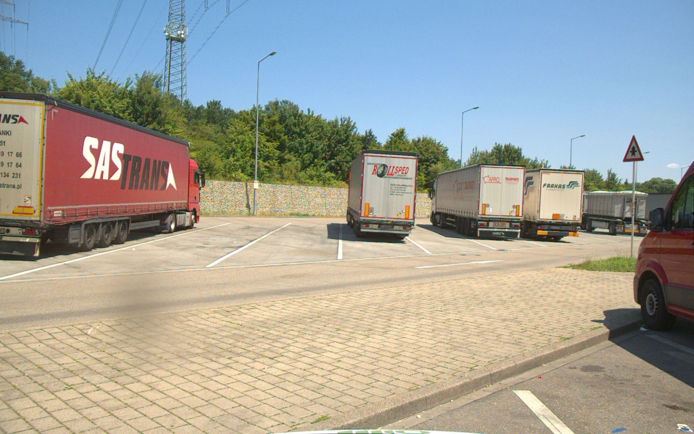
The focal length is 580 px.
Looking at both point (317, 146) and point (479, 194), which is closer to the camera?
point (479, 194)

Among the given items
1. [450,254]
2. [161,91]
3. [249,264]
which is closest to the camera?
[249,264]

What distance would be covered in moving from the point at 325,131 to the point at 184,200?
107 feet

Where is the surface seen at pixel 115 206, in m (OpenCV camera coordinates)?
(-7.81, -0.22, 19.19)

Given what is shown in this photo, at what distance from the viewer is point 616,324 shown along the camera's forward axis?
7.84 meters

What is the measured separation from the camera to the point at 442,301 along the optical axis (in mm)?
9199

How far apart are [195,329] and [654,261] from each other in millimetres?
6252

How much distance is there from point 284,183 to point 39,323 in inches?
1815

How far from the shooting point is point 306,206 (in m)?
52.8

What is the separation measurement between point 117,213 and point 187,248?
250cm

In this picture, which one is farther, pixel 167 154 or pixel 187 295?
pixel 167 154

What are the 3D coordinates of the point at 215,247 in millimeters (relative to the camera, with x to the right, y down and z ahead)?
(-4819, 1147, 20482)

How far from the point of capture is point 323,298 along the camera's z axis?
9167mm

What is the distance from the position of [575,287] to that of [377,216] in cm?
1577

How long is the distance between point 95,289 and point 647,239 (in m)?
9.38

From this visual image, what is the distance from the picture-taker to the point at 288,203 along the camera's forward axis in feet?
168

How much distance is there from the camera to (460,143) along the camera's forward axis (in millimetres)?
69158

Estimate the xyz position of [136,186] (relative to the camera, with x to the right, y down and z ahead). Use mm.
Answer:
(-7774, -934, 20947)

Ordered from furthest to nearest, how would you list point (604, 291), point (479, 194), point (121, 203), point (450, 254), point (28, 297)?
point (479, 194), point (450, 254), point (121, 203), point (604, 291), point (28, 297)

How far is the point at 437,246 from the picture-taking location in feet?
85.1

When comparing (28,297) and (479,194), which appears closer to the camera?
(28,297)

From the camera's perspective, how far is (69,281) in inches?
467

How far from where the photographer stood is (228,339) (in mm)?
6287
